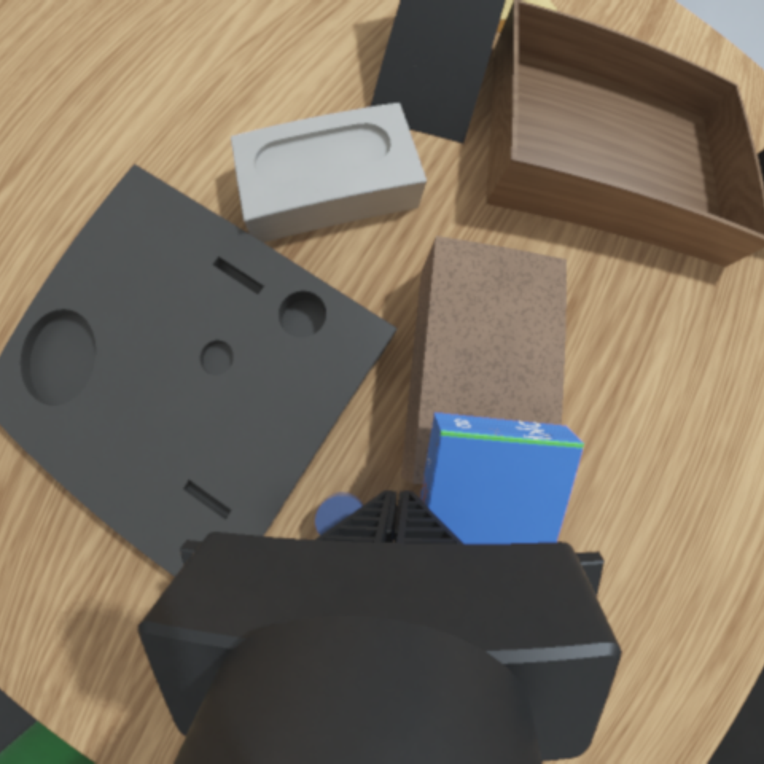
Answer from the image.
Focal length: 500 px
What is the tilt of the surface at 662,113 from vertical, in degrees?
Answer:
90
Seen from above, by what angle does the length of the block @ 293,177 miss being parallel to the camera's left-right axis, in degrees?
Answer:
16
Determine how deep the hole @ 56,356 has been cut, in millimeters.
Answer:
9
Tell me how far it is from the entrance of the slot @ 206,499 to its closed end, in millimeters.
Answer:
7
